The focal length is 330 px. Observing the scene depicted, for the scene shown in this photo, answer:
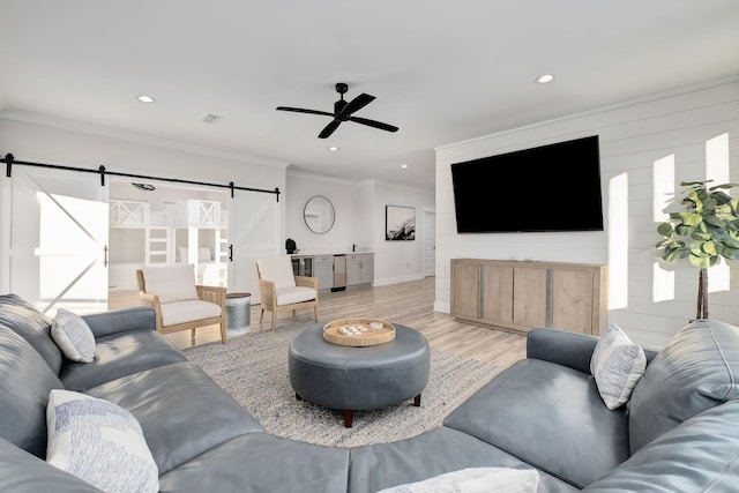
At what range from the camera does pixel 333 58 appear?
8.46ft

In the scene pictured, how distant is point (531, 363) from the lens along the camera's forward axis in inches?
72.2

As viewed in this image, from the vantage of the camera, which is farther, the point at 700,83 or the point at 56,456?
the point at 700,83

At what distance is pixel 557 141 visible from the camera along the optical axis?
3.94 metres

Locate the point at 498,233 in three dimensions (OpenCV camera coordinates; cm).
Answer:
(177, -17, 449)

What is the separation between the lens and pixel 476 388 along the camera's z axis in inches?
96.7

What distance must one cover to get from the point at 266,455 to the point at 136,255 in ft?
28.1

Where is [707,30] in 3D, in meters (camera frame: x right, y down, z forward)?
(2.34, -1.50, 2.26)

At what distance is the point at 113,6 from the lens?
79.0 inches

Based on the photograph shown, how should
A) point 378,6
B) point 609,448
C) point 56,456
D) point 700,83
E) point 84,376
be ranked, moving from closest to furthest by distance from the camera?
point 56,456, point 609,448, point 84,376, point 378,6, point 700,83

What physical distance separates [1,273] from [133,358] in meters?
3.24

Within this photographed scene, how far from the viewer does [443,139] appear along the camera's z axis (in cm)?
465

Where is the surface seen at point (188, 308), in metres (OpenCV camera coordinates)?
(-1.80, 0.62, 3.25)

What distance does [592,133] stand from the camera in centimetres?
368

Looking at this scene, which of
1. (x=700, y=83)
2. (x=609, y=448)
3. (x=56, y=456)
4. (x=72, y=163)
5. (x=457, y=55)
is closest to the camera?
(x=56, y=456)

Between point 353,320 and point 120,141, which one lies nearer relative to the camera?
point 353,320

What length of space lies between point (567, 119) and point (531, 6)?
2250 mm

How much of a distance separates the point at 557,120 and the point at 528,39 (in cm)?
190

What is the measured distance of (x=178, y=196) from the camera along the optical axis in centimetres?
823

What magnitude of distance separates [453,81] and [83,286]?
16.1 ft

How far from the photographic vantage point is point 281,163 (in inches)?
233

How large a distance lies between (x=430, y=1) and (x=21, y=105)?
4.36 metres

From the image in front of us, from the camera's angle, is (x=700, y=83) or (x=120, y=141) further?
(x=120, y=141)
